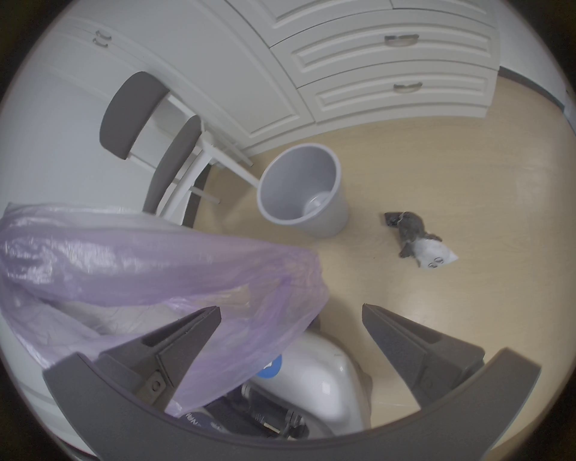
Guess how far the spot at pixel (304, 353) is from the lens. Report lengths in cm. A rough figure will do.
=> The spot at pixel (304, 353) sits about 24 centimetres away.
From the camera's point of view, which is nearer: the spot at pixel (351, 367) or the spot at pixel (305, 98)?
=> The spot at pixel (351, 367) is closest.
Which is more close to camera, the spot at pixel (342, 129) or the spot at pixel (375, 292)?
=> It's the spot at pixel (375, 292).
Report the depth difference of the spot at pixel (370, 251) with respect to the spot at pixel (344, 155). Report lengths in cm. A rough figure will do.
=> -14 centimetres.
